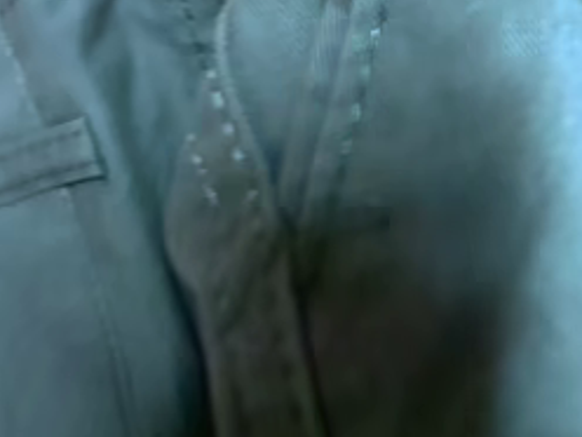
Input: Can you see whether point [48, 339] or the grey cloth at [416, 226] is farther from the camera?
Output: Point [48, 339].
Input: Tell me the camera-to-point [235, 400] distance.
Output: 9.6 cm.
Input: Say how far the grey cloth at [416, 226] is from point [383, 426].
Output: 2.5 cm.
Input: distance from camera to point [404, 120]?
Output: 10.1 cm.
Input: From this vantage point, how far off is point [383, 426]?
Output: 9.3 cm.
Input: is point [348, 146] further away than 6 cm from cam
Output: Yes.
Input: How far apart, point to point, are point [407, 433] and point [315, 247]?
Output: 2.6 cm.
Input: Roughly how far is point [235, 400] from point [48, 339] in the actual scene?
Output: 4.2 cm.
